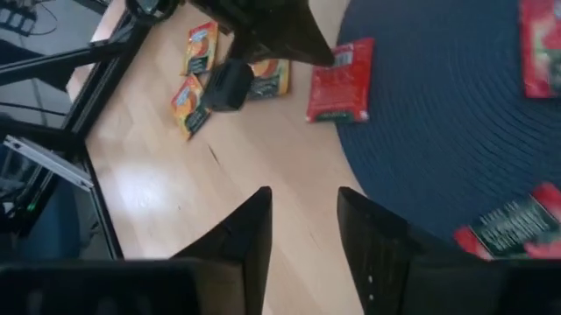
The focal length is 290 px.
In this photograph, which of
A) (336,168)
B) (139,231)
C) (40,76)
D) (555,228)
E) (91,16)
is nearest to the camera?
(555,228)

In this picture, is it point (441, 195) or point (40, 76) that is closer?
point (441, 195)

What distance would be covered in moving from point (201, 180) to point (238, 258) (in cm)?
31.3

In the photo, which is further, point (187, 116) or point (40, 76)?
point (40, 76)

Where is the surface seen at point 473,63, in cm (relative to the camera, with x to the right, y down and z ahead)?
(14.9, -7.3, 21.7)

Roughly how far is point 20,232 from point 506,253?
0.847 metres

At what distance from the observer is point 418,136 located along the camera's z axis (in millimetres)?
231

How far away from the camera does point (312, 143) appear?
283 millimetres

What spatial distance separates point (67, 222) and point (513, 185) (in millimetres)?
1579

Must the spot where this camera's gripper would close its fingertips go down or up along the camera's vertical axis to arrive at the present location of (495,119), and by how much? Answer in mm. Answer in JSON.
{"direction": "up", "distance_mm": 46}

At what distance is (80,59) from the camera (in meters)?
0.461

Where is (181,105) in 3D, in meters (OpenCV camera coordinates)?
(-0.139, -0.074, 0.403)

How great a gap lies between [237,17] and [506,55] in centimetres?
20.2

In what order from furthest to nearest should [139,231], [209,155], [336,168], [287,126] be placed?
[139,231] → [209,155] → [287,126] → [336,168]

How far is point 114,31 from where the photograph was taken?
0.507m

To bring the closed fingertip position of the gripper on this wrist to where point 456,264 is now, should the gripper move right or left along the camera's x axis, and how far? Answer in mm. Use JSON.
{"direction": "right", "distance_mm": 20}

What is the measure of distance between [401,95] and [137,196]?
0.389 meters

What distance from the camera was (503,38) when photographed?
209mm

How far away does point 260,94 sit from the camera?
1.066 ft

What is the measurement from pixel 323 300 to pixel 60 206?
58.17 inches

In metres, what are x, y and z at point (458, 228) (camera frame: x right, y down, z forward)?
(0.131, 0.052, 0.206)

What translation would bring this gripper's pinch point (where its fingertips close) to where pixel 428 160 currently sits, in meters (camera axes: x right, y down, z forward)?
(0.107, -0.016, 0.115)

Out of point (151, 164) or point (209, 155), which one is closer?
point (209, 155)

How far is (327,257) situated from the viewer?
25.7 cm

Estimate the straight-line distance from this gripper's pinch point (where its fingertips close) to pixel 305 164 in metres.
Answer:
0.176

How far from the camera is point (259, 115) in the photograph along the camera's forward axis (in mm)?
326

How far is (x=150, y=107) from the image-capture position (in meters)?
0.448
